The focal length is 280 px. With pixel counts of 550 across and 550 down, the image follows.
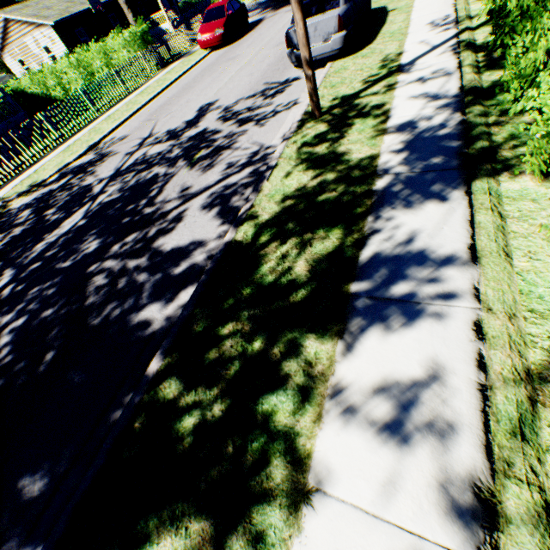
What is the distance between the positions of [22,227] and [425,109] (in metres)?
10.2

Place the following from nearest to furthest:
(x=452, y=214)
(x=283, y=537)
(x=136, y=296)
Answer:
(x=283, y=537) < (x=452, y=214) < (x=136, y=296)

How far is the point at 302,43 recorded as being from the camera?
5.05m

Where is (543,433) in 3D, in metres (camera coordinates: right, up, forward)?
(1.92, -1.13, 1.96)

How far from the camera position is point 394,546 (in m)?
1.78

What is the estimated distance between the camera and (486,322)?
2430 mm

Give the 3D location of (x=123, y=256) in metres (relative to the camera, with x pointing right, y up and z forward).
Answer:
(-2.83, 0.35, 5.14)

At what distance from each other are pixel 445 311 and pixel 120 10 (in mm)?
45208

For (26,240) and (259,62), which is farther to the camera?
(259,62)

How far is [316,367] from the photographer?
264cm

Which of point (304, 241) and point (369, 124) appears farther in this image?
point (369, 124)

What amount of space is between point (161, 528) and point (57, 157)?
540 inches

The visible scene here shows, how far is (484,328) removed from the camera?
2.41 meters

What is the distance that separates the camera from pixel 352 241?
11.5ft

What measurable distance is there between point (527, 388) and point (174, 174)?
7.21 m

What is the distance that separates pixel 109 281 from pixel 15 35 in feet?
130

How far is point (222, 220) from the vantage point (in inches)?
193

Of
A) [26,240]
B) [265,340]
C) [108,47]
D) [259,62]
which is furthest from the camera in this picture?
[108,47]

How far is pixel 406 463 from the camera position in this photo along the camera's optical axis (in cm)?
201

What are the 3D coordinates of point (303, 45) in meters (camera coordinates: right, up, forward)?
(0.53, 4.23, 5.07)

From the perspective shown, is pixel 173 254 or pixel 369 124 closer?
pixel 173 254

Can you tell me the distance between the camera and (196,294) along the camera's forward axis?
3768 mm

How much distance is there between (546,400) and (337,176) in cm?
365
